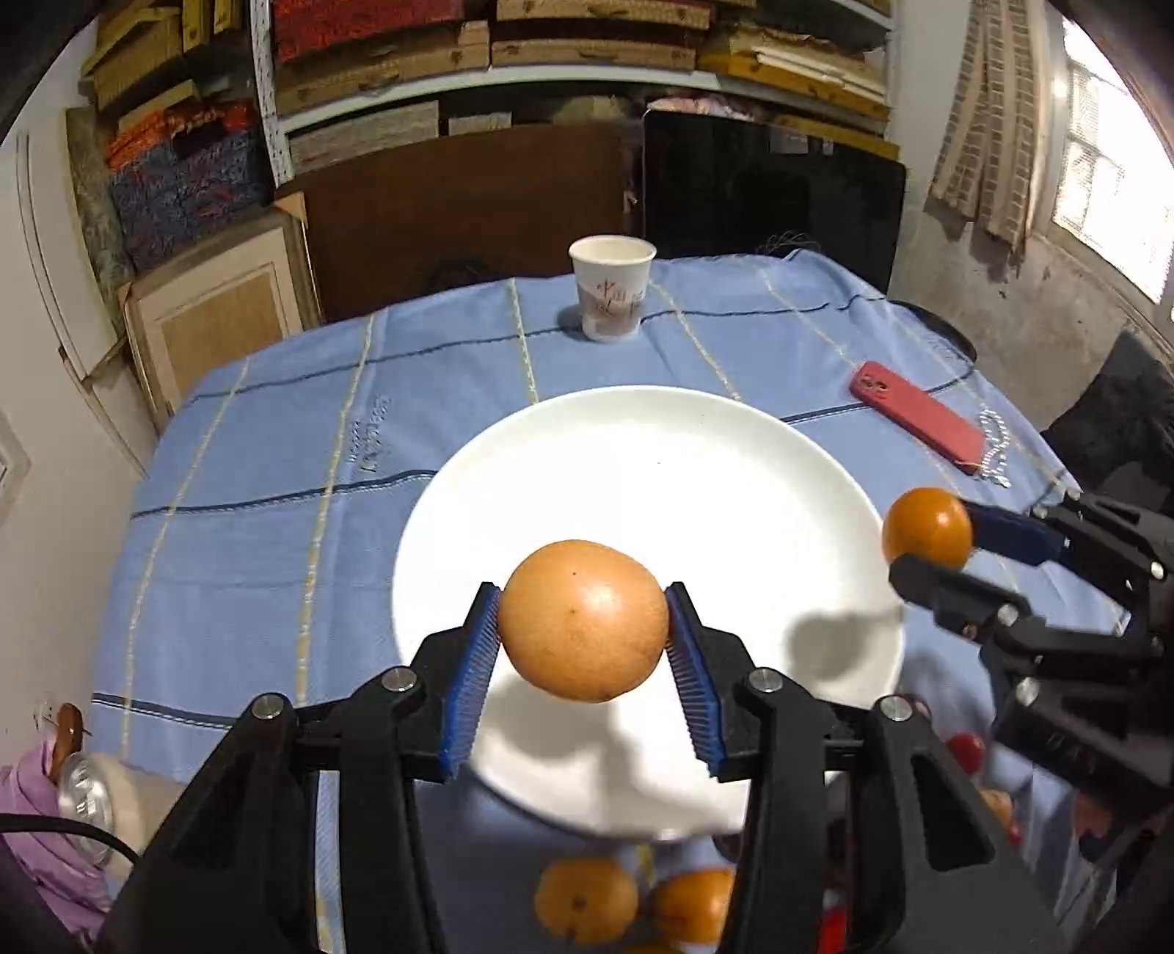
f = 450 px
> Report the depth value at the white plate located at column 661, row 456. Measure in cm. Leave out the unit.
28.6
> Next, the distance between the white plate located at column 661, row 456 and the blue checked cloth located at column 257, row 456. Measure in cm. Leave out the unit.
32.0
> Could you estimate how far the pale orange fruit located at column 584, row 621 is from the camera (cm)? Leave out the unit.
9.8
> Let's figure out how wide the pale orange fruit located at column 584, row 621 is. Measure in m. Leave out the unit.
0.042
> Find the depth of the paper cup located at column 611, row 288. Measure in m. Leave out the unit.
0.349
